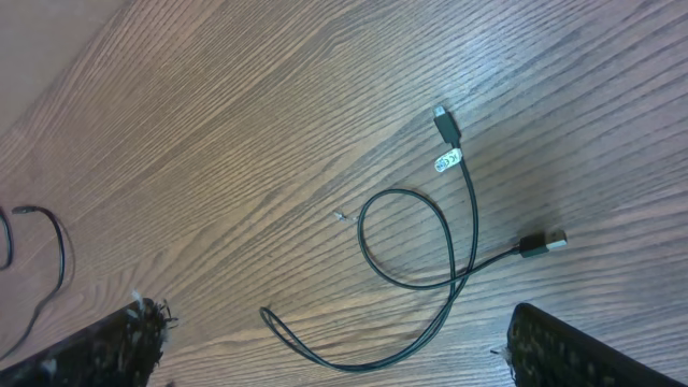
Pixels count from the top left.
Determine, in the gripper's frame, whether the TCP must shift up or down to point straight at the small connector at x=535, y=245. down
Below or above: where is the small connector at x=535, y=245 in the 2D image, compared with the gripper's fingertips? above
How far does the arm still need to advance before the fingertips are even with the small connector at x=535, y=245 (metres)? 0.139m
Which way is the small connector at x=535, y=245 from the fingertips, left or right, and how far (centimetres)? 13.9cm to the right
